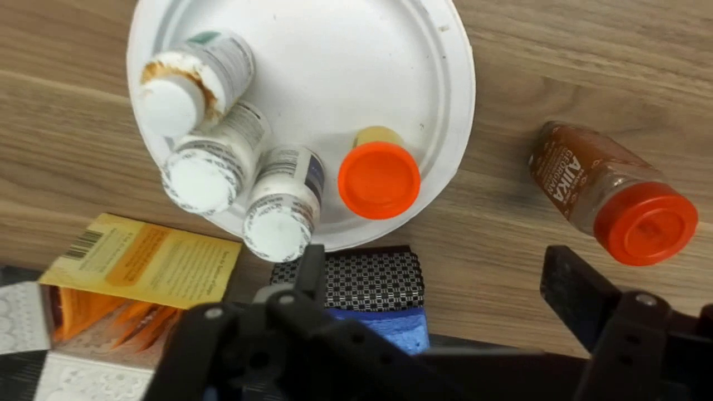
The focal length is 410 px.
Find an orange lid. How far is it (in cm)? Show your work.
Location: (379, 181)
Edges: (360, 216), (400, 141)
Size in pixels = sqrt((400 - 360)^2 + (216 - 141)^2) = 85 px
Actual size: about 5.3 cm
Depth = focal length * actual size / size in pixels = 410 * 5.3 / 85 = 25.6 cm
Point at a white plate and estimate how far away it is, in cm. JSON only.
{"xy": [345, 67], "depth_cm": 26.7}
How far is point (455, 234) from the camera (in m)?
0.336
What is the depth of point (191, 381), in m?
0.084
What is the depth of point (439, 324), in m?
0.388
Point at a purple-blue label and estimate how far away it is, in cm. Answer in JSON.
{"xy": [313, 176], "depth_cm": 27.0}
